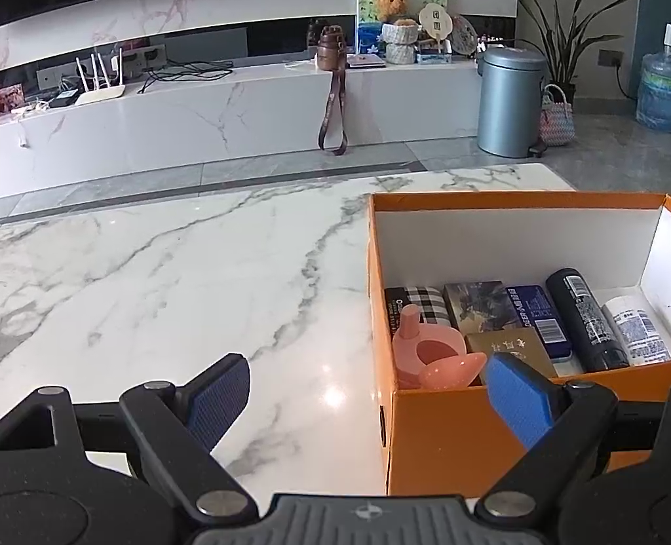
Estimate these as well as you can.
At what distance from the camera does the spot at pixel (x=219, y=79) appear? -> 68.4in
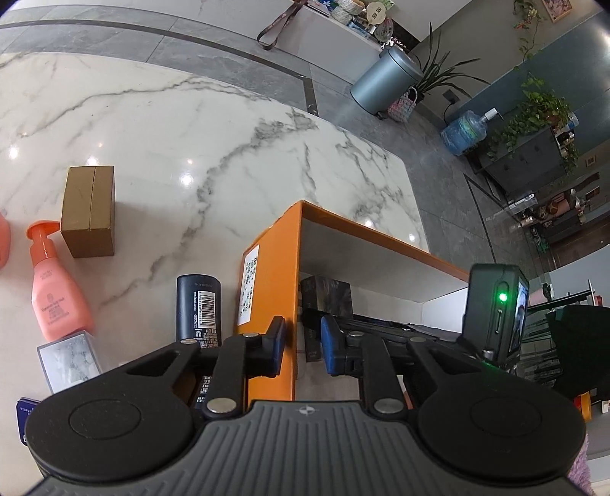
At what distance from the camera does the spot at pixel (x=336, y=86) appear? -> 57.3in
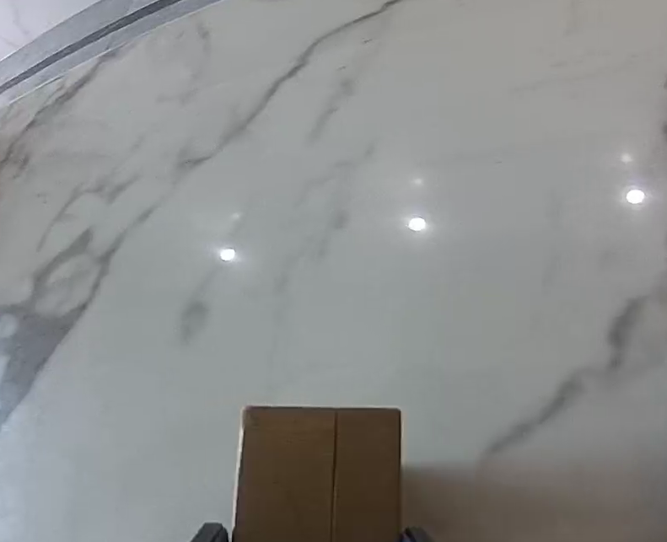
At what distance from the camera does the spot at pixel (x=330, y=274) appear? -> 10.7in
